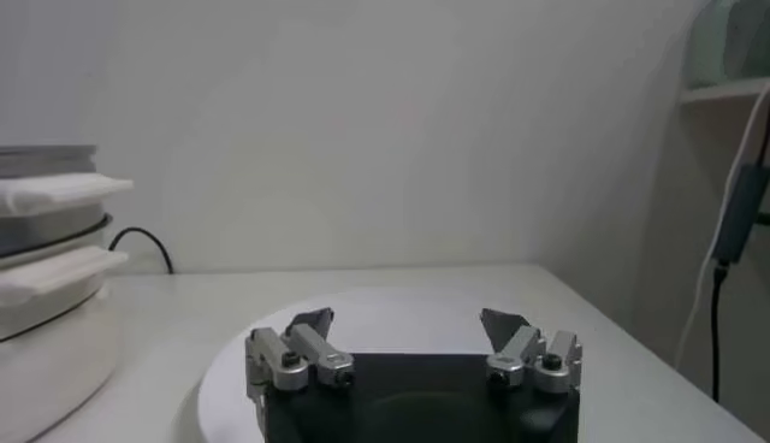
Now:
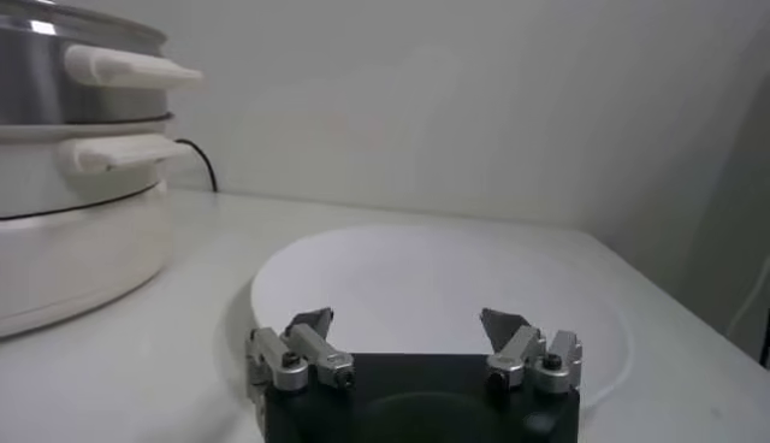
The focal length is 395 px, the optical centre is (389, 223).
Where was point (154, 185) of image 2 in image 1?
[93, 294]
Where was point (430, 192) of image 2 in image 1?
[384, 246]
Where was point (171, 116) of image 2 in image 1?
[108, 219]
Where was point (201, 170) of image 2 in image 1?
[154, 254]
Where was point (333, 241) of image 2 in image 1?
[286, 319]
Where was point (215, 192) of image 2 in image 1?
[171, 274]
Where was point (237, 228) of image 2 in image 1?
[192, 313]
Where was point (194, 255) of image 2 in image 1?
[145, 354]
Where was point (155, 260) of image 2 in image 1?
[100, 370]
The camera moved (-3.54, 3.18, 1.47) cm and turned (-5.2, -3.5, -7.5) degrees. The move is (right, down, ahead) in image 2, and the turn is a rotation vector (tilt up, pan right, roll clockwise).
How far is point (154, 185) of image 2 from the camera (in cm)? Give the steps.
Same point in image 1: (93, 294)
Lens distortion: small
With the camera's turn undone = (93, 294) rotated by (5.2, 3.5, 7.5) degrees = (127, 220)
Shift in y = 220 - 185 = 35 px
Pixels from centre = 220 - 223 = -3 px
Depth = (focal length × move down - pixels from centre × move ahead) / shift = (395 × 3.18 - (-3) × 1.47) / 35 = (1256.1 - (-4.41)) / 35 = 1260.51 / 35 = 36.0 cm
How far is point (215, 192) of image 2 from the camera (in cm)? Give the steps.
Same point in image 1: (171, 274)
Lens distortion: small
With the camera's turn undone = (171, 274) rotated by (5.2, 3.5, 7.5) degrees = (200, 211)
Shift in y = 211 - 192 = 19 px
Pixels from centre = 211 - 223 = -12 px
Depth = (focal length × move down - pixels from centre × move ahead) / shift = (395 × 3.18 - (-12) × 1.47) / 19 = (1256.1 - (-17.64)) / 19 = 1273.74 / 19 = 67.0 cm
